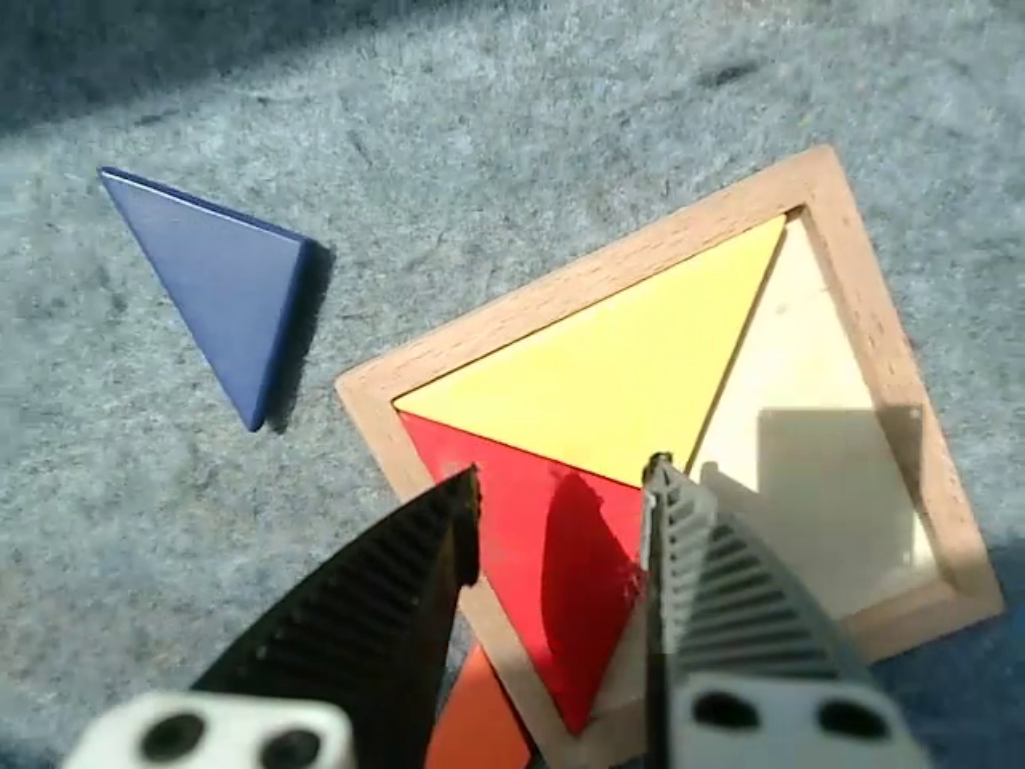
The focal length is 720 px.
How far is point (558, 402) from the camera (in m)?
0.166
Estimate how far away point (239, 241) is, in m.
0.159
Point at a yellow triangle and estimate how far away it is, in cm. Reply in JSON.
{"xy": [614, 385], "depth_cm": 16.6}
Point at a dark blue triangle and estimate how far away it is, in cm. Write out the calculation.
Position in the image: (229, 268)
Endpoints: (172, 302), (291, 232)
Size in pixels = √((291 − 172)² + (302 − 232)²) = 138 px
Physical size ≈ 3.1 cm
Depth = focal length × physical size / size in pixels = 720 × 3.1 / 138 = 16.2 cm
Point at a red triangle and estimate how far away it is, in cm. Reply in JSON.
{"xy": [561, 527], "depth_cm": 17.3}
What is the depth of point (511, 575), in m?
0.176
